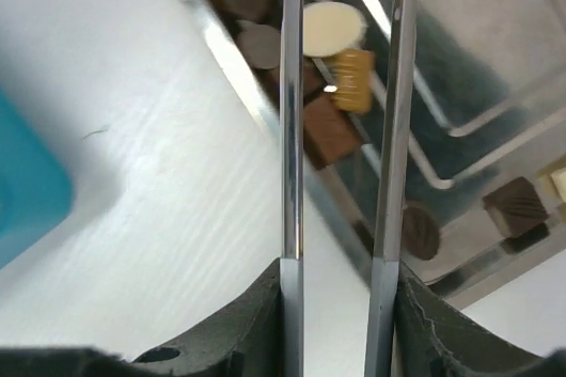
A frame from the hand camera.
Input: How about the chocolate seen at column 514, row 206, does it exceed 0.014 m across?
Output: Yep
Input: Let me know the depth of the metal tray seen at column 511, row 97. Tell me briefly.
Output: Approximately 0.260 m.
Input: If I'm looking through this camera, how far away is the chocolate seen at column 514, row 206? Tell me briefly.
Output: That's 0.252 m.
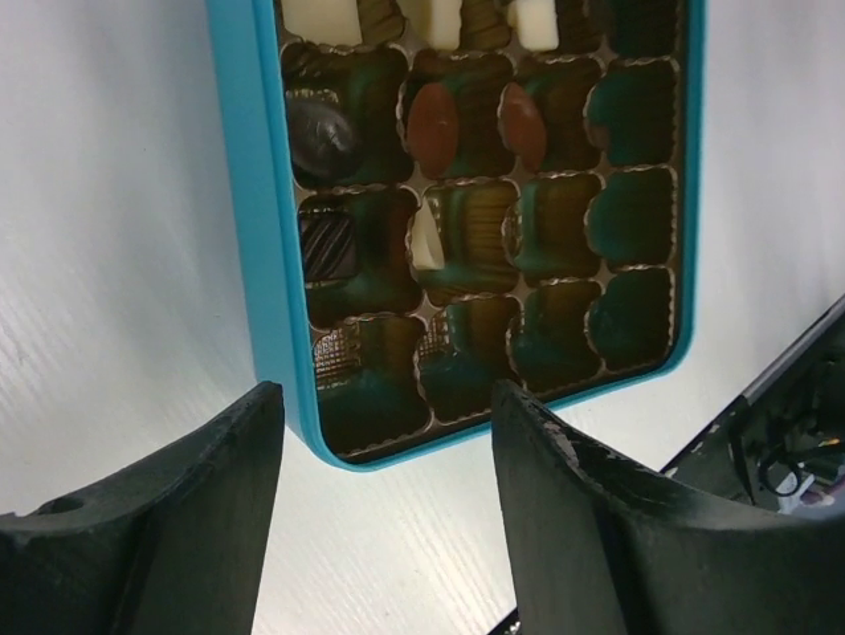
Input: Let me know the depth of the chocolate seen at column 432, row 113. Tell me briefly.
Output: Approximately 0.205 m.
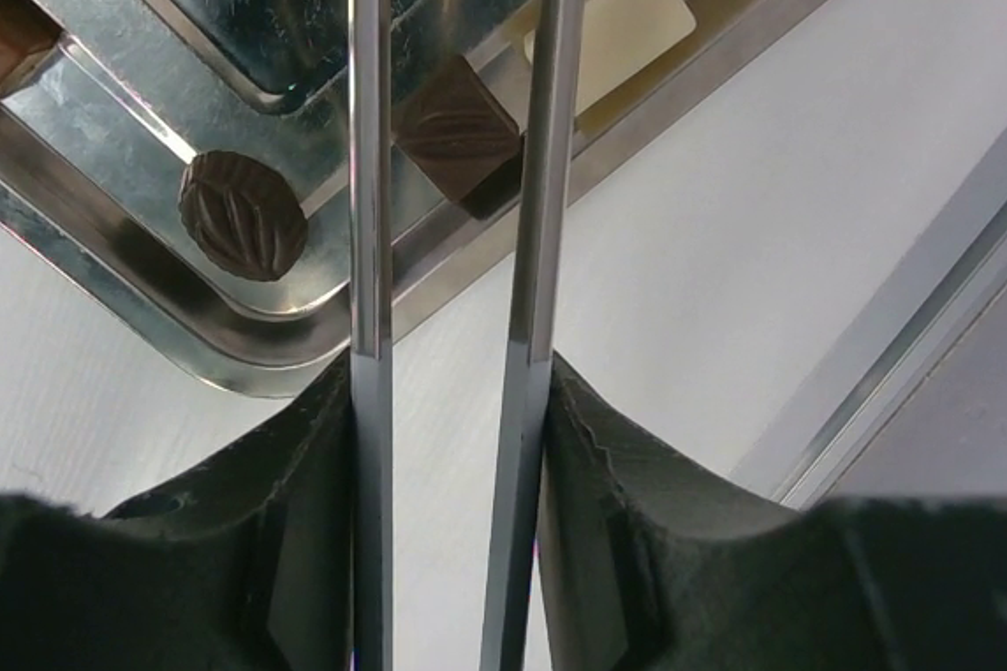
Input: Let me know the depth of the round dark chocolate seen at column 240, row 205. Tell me briefly.
Output: Approximately 0.185 m.
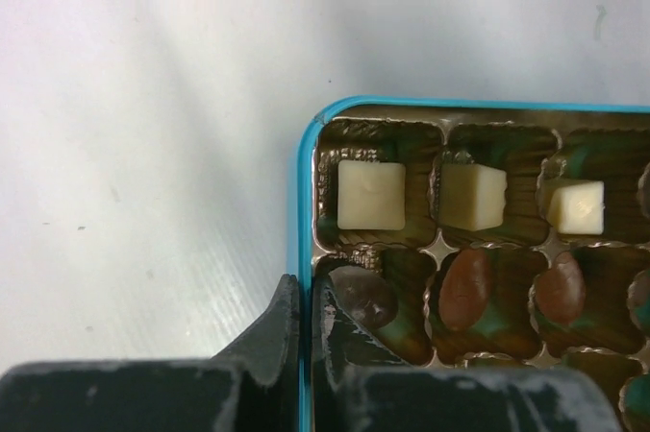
Input: Let me know the depth of the chocolate seen at column 467, row 280. Tell me briefly.
Output: Approximately 0.170 m.
